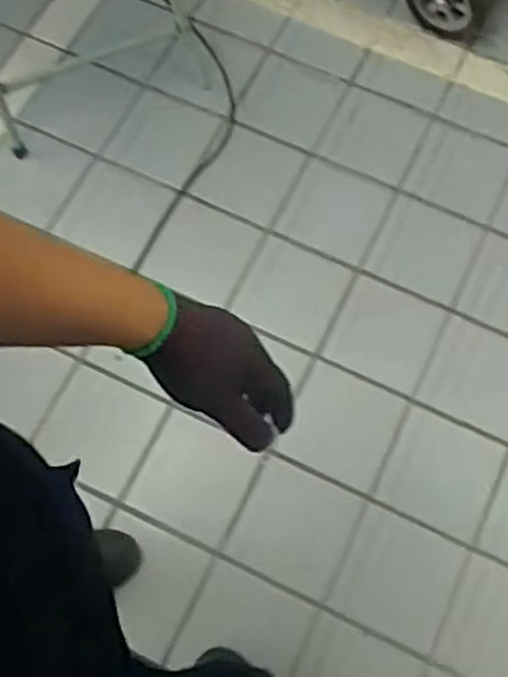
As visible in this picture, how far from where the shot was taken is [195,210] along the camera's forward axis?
166.4cm

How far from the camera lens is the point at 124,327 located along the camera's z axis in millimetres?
565

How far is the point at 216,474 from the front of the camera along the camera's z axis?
149.1 cm

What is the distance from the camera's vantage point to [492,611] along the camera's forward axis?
4.509 ft

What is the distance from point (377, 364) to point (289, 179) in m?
0.448

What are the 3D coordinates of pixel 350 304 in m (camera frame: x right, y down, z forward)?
(0.189, -0.067, 1.533)

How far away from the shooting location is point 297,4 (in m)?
1.804

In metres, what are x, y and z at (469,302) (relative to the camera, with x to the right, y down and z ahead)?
(0.430, -0.072, 1.543)

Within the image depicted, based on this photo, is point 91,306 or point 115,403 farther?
point 115,403

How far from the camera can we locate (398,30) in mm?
1737

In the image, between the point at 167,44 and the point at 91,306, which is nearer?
the point at 91,306

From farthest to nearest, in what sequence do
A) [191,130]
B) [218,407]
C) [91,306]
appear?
[191,130] → [218,407] → [91,306]

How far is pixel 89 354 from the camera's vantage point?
1.560 meters

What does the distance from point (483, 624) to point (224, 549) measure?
1.535ft

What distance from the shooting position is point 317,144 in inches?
66.55

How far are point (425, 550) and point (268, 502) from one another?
0.296m

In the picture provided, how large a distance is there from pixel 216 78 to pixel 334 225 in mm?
437

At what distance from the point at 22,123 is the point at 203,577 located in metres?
0.995

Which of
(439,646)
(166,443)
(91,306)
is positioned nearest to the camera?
(91,306)

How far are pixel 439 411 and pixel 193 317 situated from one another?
0.966 m

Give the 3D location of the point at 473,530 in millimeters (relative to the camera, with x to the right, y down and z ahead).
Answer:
(393, 344, 1410)

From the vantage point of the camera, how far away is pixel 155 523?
1.452 m

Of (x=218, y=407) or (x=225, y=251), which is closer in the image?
(x=218, y=407)
